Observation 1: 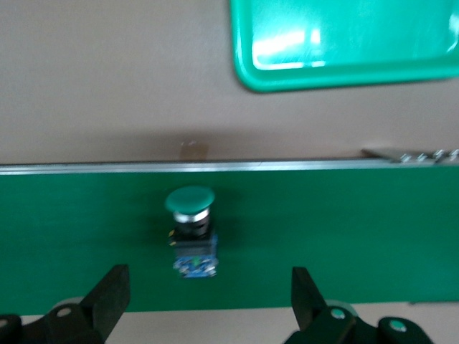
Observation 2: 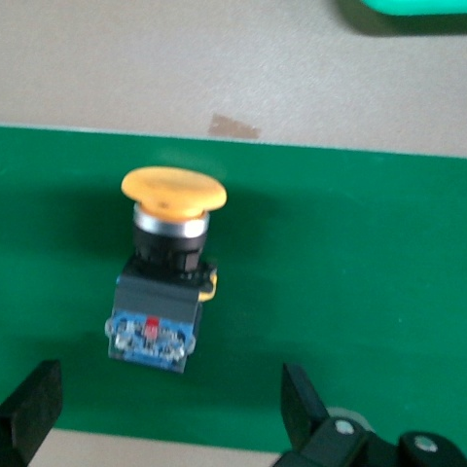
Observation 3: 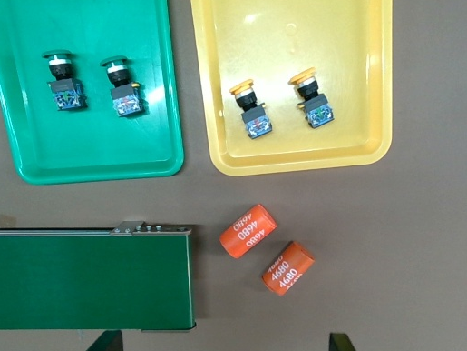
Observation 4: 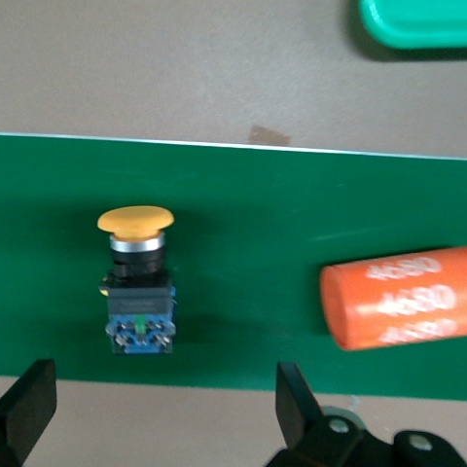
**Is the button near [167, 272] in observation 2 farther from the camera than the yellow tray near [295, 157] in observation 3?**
nope

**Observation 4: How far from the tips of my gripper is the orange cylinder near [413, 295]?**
5.0 inches

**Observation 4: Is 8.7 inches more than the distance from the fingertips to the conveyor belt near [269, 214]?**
yep

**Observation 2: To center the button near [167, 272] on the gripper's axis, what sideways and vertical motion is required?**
left: 0.1 inches, then up: 1.9 inches

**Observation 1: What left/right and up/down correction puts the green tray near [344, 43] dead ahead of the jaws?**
right: 5.1 inches, then up: 7.0 inches

